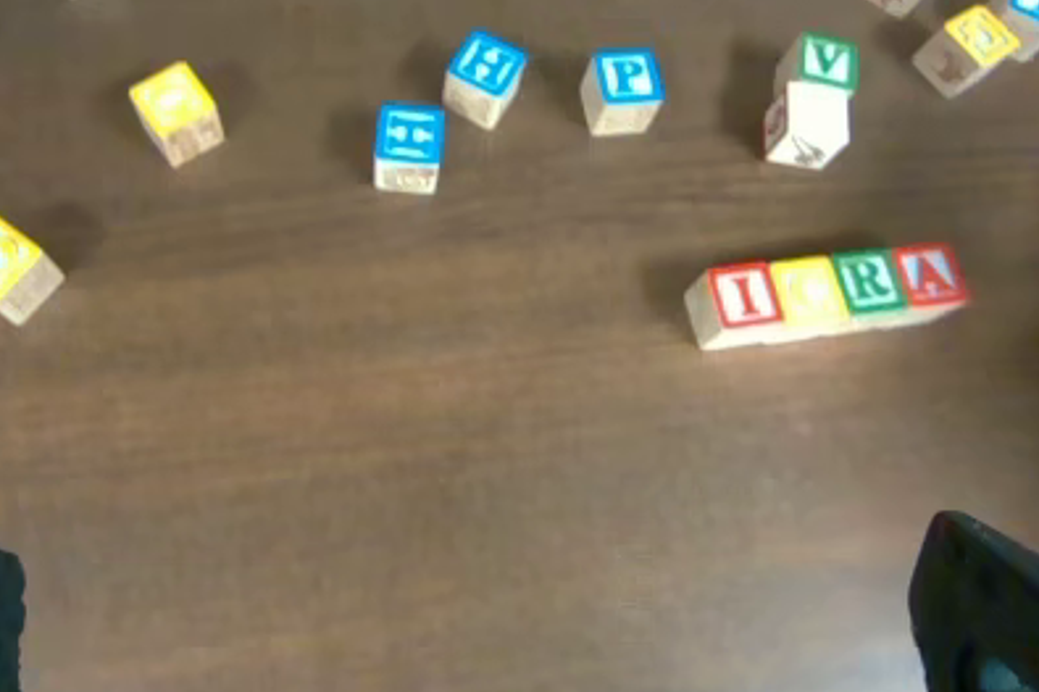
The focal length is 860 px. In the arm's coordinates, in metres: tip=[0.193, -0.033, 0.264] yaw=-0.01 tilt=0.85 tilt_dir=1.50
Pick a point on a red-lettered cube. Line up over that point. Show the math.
Red-lettered cube: pixel (735, 306)
Spot straight below the gripper: (386, 621)
Offset right in the picture: about 0.150 m
Offset up in the picture: about 0.133 m
Picture right, in the arm's axes = (cos(yaw), sin(yaw)) = (cos(-0.01), sin(-0.01)) = (1.000, -0.010)
Picture up, in the arm's axes = (-sin(yaw), cos(yaw)) = (0.010, 1.000)
Move = offset right * picture right + offset up * picture up = 0.150 * (1.000, -0.010) + 0.133 * (0.010, 1.000) = (0.151, 0.132) m
Target = tip + move = (0.193, -0.033) + (0.151, 0.132) = (0.344, 0.099) m
Length of the move = sqrt(0.151^2 + 0.132^2) = 0.201 m
Already lined up (within 0.02 m)? 0.201 >= 0.02, so no
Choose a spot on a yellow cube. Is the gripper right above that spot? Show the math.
Yellow cube: pixel (172, 98)
Spot straight below the gripper: (386, 621)
Offset right in the picture: about -0.108 m
Offset up in the picture: about 0.224 m
Picture right, in the arm's axes = (cos(yaw), sin(yaw)) = (cos(-0.01), sin(-0.01)) = (1.000, -0.010)
Picture up, in the arm's axes = (-sin(yaw), cos(yaw)) = (0.010, 1.000)
Move = offset right * picture right + offset up * picture up = -0.108 * (1.000, -0.010) + 0.224 * (0.010, 1.000) = (-0.106, 0.225) m
Target = tip + move = (0.193, -0.033) + (-0.106, 0.225) = (0.087, 0.192) m
Length of the move = sqrt((-0.106)^2 + 0.225^2) = 0.249 m
Lined up (within 0.02 m)? 0.249 >= 0.02, so no
